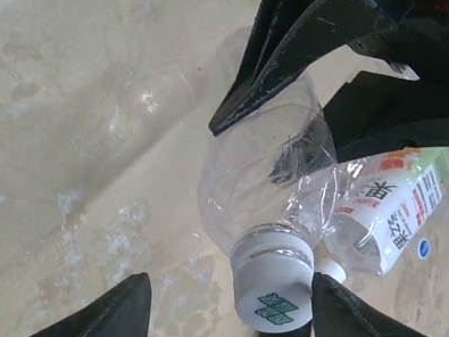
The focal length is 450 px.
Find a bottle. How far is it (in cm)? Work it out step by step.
Pixel: (268, 179)
Opposite edges: (211, 237), (338, 187)
Span in pixels = √((338 - 211)² + (237 - 187)²) = 136 px
Actual span ≈ 5.8 cm
Distance from the camera = focal length · actual span / span in pixels = 450 · 5.8 / 136 = 19.2 cm
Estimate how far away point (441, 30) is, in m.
0.147
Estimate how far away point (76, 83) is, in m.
0.319
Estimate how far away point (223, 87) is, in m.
0.403
